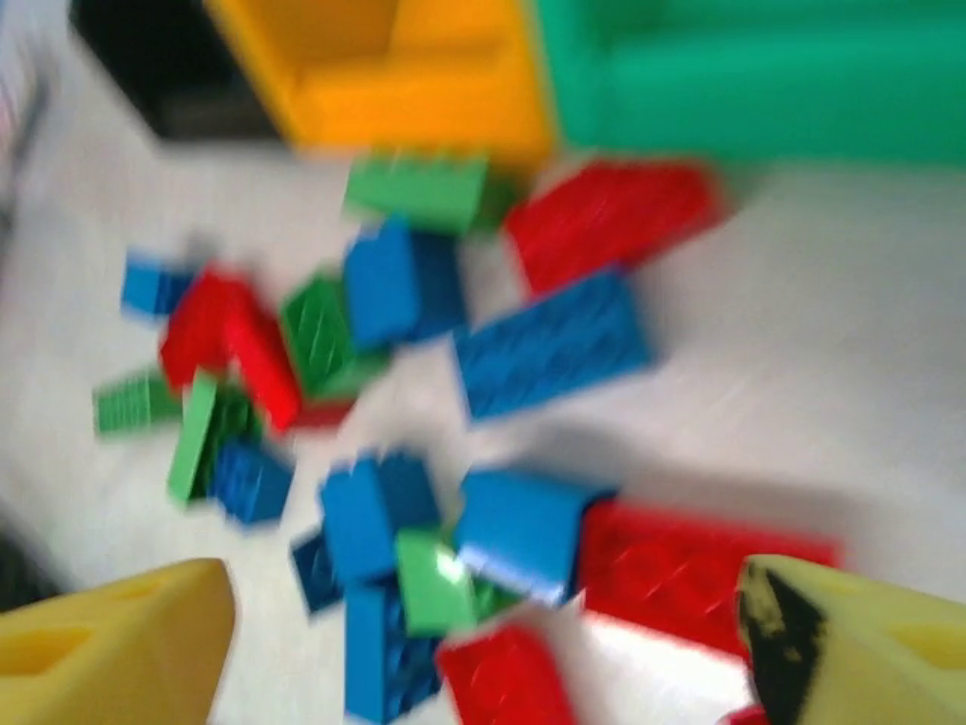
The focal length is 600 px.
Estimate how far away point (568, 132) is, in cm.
16.5
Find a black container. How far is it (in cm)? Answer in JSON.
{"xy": [162, 52], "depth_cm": 29.8}
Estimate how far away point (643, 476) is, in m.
0.188
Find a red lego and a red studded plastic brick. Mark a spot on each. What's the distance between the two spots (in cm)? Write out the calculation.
Red lego: at (615, 212), depth: about 17.7 cm
Red studded plastic brick: at (658, 570), depth: about 16.2 cm
Gap in the image plane: about 10.2 cm
Depth gap = 17.7 - 16.2 = 1.5 cm
Total distance = sqrt(gap in the image plane^2 + depth gap^2) = sqrt(10.2^2 + 1.5^2) = 10.3 cm
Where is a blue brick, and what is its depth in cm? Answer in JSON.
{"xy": [578, 339], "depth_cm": 18.1}
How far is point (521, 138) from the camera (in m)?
0.177
